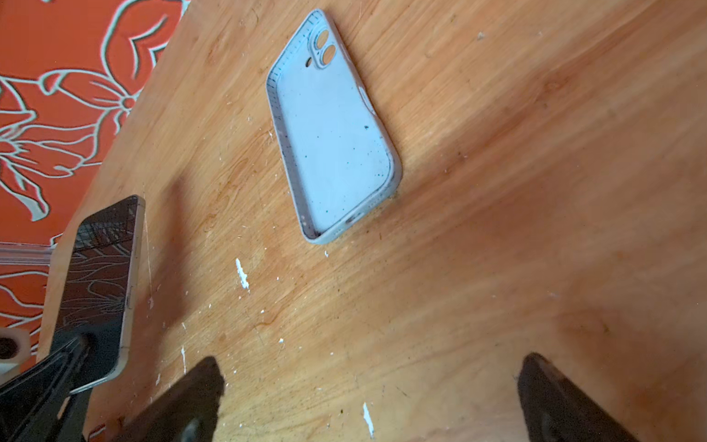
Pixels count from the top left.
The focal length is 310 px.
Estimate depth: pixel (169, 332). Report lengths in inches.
~12.3 inches.
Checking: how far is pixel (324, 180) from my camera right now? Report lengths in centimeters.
~19.7 centimeters.
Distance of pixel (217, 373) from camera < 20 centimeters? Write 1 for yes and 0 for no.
1
